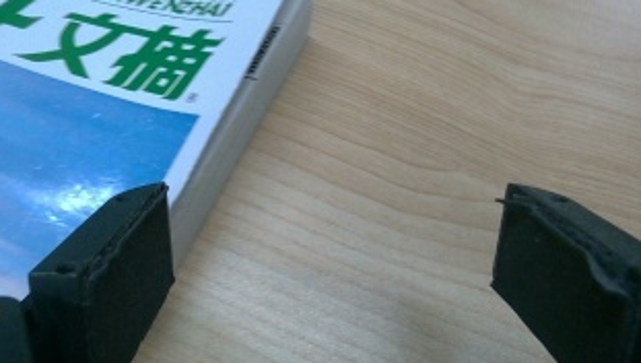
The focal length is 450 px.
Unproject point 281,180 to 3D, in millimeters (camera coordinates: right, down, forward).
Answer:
(-13, 0, 150)

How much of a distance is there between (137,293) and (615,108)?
0.591 feet

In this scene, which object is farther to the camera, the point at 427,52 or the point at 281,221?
the point at 427,52

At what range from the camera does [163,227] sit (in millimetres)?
86

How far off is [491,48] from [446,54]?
0.065 feet

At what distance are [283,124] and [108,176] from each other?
6.3 cm

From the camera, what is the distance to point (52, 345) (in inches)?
2.40

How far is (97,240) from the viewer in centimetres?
6.8

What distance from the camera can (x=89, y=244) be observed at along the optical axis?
68 millimetres

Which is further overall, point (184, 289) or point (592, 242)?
point (184, 289)

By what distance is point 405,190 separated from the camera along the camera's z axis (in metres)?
0.151

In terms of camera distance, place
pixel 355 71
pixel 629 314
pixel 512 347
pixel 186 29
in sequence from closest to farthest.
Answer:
pixel 629 314
pixel 512 347
pixel 186 29
pixel 355 71

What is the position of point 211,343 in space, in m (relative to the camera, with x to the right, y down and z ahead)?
(-0.030, 0.045, 0.122)

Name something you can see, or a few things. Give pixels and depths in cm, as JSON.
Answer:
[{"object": "magazine", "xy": [46, 108], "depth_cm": 13.7}]

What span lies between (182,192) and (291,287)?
4.2cm

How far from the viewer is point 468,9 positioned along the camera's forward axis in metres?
0.200

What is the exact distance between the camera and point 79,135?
132mm

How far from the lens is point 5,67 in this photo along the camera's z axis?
14.5cm
